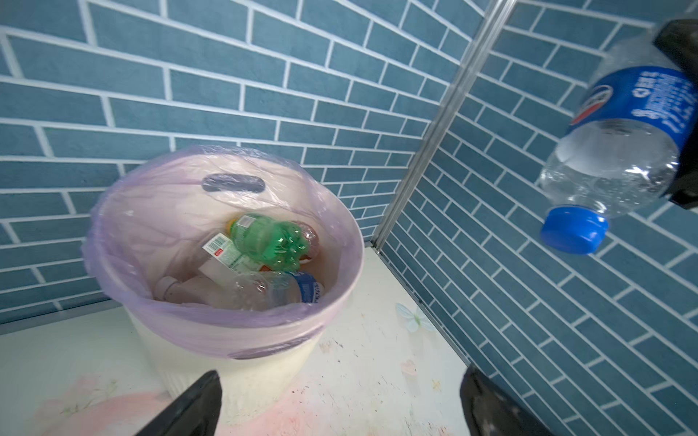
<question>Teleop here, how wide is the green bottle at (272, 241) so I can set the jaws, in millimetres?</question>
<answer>Roughly 58 mm.</answer>
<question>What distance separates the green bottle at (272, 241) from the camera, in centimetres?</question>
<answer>Roughly 32.4 cm.</answer>
